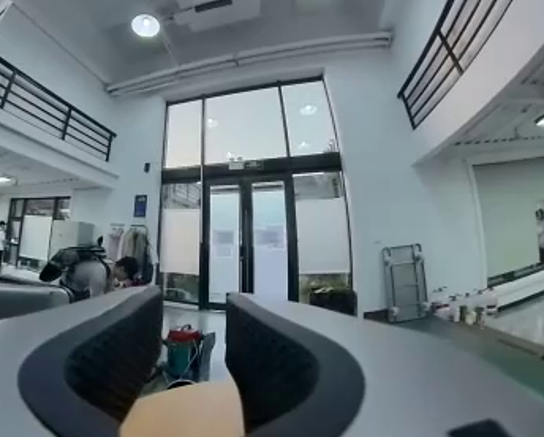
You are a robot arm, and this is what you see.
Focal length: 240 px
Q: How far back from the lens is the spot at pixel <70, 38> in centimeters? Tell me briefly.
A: Looking through the camera, the spot at pixel <70, 38> is about 248 cm away.
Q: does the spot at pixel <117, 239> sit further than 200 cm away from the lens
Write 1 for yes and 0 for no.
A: 1
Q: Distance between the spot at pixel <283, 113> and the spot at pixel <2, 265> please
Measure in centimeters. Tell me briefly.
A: Going straight from the spot at pixel <283, 113> to the spot at pixel <2, 265> covers 794 cm.
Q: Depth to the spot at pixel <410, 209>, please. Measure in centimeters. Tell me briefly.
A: The z-distance from the camera to the spot at pixel <410, 209> is 360 cm.
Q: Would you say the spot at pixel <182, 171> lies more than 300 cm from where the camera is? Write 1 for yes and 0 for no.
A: 1
